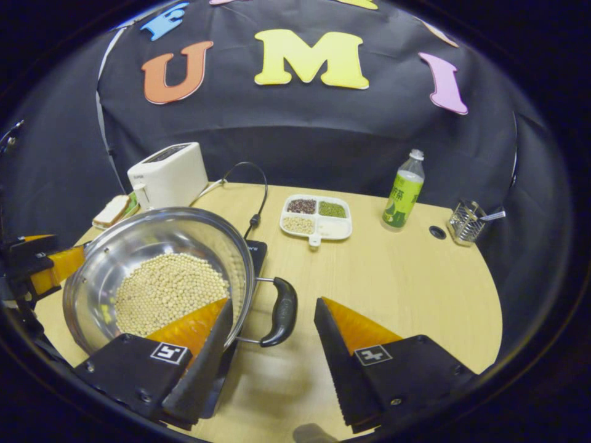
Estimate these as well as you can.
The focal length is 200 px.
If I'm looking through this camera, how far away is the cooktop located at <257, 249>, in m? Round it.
~0.31 meters
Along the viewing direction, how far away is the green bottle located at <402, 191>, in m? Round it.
~0.38 meters
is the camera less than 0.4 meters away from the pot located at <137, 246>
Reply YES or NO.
YES
